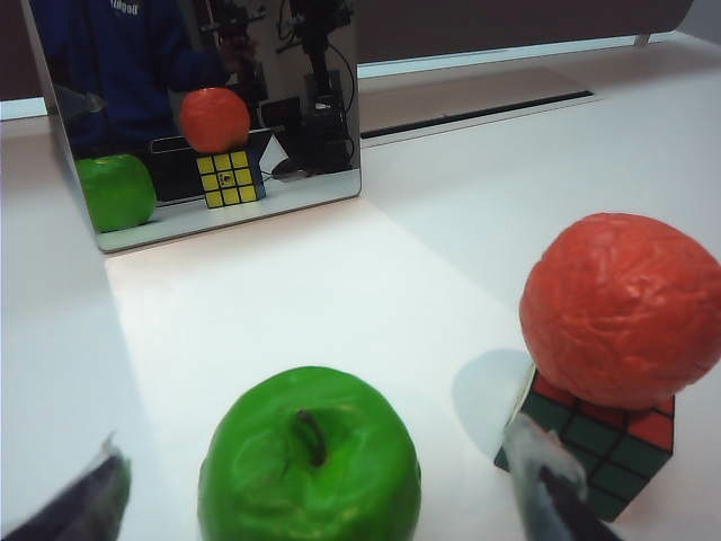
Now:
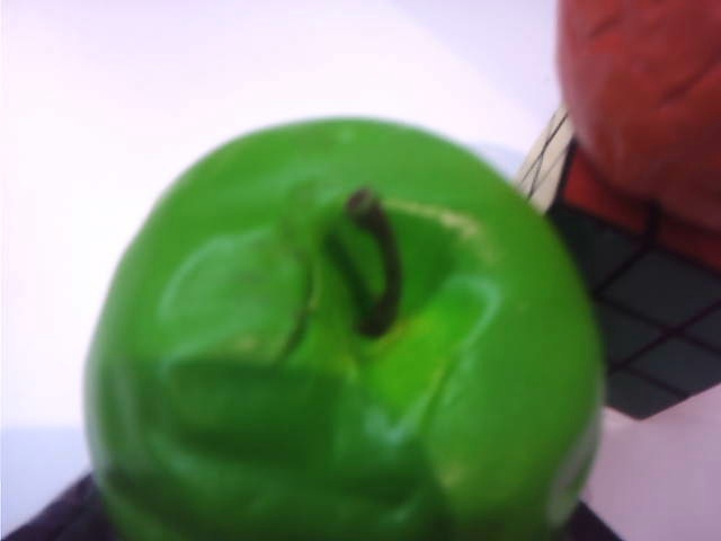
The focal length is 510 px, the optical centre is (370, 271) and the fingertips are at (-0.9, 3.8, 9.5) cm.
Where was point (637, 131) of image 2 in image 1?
[547, 360]
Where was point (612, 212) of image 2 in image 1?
[555, 396]
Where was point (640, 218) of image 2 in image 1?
[569, 399]
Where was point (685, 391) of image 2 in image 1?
[626, 499]
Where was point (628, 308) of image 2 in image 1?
[578, 445]
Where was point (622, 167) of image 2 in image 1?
[550, 377]
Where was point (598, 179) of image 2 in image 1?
[549, 381]
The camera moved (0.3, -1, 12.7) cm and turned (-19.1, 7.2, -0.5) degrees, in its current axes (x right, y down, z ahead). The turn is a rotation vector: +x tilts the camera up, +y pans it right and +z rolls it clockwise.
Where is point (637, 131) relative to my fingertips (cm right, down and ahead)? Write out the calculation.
Match in image 1: (547, 360)
Lens distortion: small
Without the rotation = (547, 360) rotated by (19.1, -7.2, 0.5) degrees = (477, 189)
Disparity in x = 477 - 637 = -160 px
Pixels from centre = 477 - 370 = 107 px
Depth = (focal length * move right - pixels from centre * move ahead) / disparity = (510 * 0.3 - 107 * 12.7) / (-160) = (153 - 1358.9) / (-160) = -1205.9 / (-160) = 7.5 cm
Right of the camera = (x - centre x) * depth / focal length = (637 - 370) * 7.5 / 510 = 3.9 cm
Down from the camera = (y - centre y) * depth / focal length = (131 - 271) * 7.5 / 510 = -2.1 cm
Offset = (right, down, depth) - fingertips = (3.9, -2.1, 7.5) - (-0.9, 3.8, 9.5) = (4.8, -5.9, -2.0) cm
Between the fingers? no
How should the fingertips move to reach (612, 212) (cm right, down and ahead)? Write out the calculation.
Match in image 1: (555, 396)
Lens distortion: small
Without the rotation = (555, 396) rotated by (19.1, -7.2, 0.5) degrees = (481, 223)
Disparity in x = 481 - 612 = -131 px
Pixels from centre = 481 - 370 = 111 px
Depth = (focal length * move right - pixels from centre * move ahead) / disparity = (510 * 0.3 - 111 * 12.7) / (-131) = (153 - 1409.7) / (-131) = -1256.7 / (-131) = 9.6 cm
Right of the camera = (x - centre x) * depth / focal length = (612 - 370) * 9.6 / 510 = 4.6 cm
Down from the camera = (y - centre y) * depth / focal length = (212 - 271) * 9.6 / 510 = -1.1 cm
Offset = (right, down, depth) - fingertips = (4.6, -1.1, 9.6) - (-0.9, 3.8, 9.5) = (5.5, -4.9, 0.1) cm
Between the fingers? no
